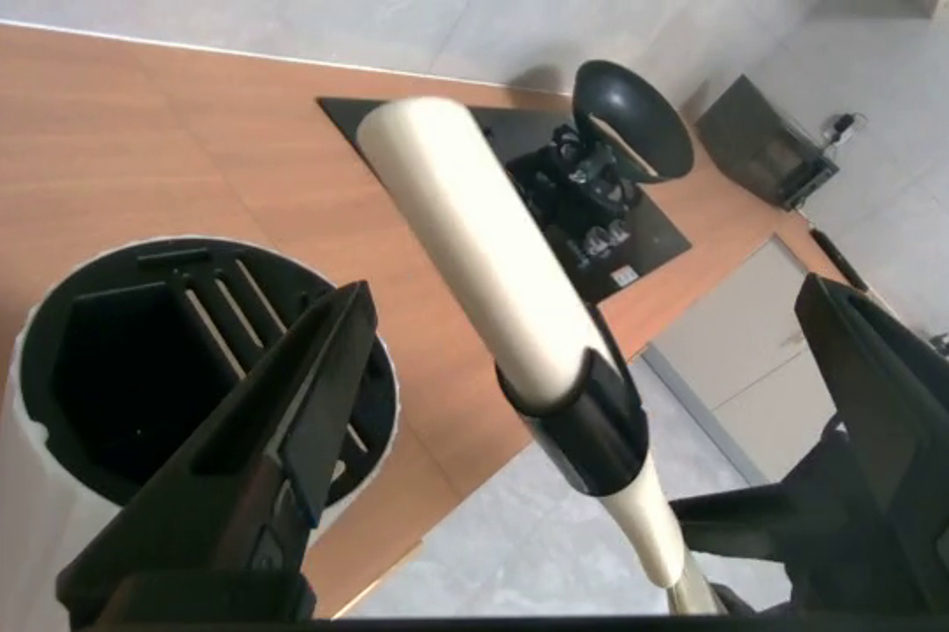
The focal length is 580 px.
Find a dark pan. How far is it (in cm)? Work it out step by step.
Location: (635, 114)
Opposite edges: (578, 72), (682, 176)
Size in pixels = sqrt((682 - 578)^2 + (176 - 72)^2) = 147 px
True size ≈ 26.7 cm
Depth = focal length * true size / size in pixels = 580 * 26.7 / 147 = 105.3 cm
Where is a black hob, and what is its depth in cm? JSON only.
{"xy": [512, 143], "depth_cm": 97.0}
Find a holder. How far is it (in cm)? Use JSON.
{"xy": [92, 351], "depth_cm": 20.7}
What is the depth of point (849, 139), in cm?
189.7
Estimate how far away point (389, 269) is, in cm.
62.5
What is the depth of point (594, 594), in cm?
161.9
